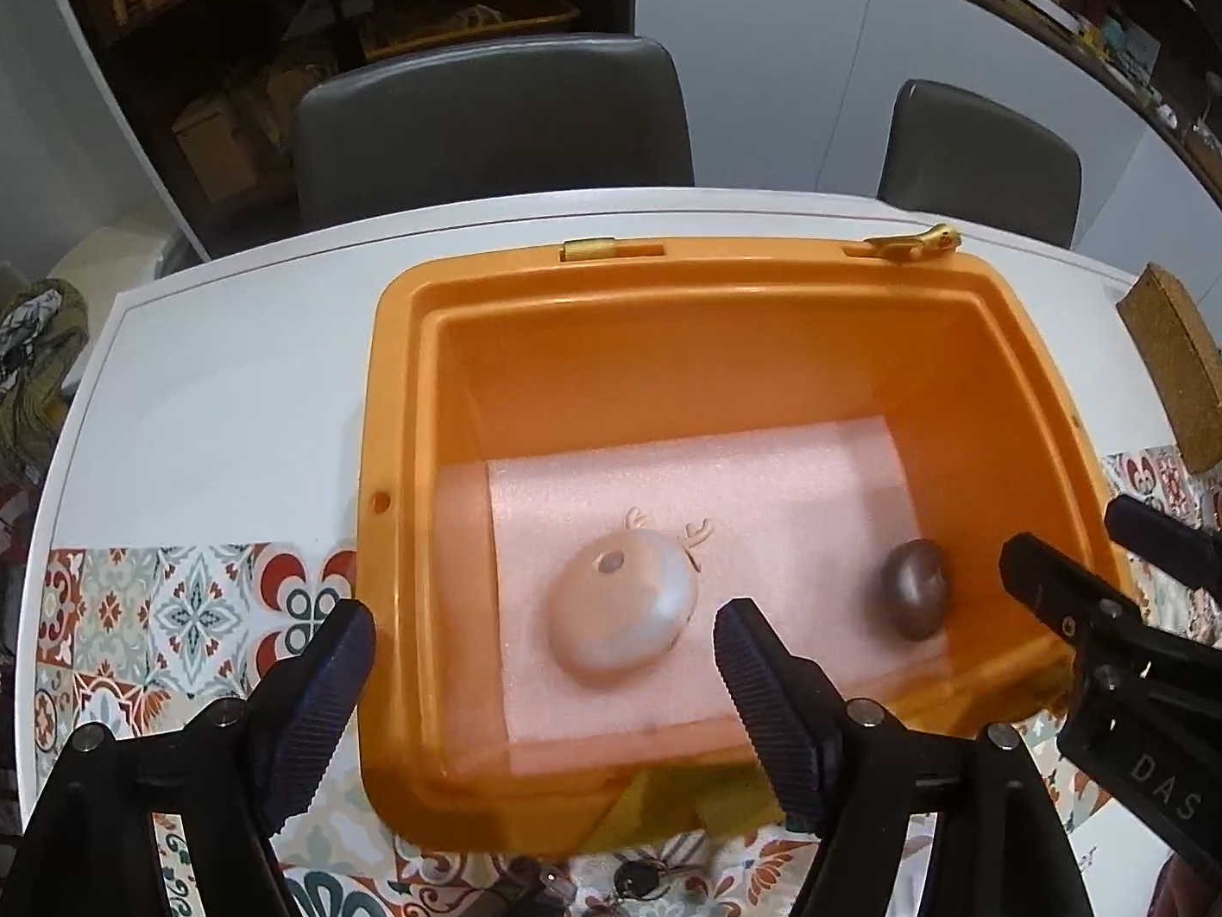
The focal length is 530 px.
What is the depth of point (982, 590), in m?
0.20
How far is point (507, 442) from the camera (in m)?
0.28
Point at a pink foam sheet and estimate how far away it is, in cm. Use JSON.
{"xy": [724, 484], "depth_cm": 28.6}
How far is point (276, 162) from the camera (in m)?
0.84
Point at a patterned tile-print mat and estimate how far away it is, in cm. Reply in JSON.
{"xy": [163, 615], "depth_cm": 28.1}
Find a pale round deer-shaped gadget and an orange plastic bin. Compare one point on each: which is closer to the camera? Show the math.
Pale round deer-shaped gadget: pixel (625, 610), depth ≈ 22.8 cm
Orange plastic bin: pixel (396, 415), depth ≈ 16.1 cm
Depths: 16.1 < 22.8
Closer: orange plastic bin
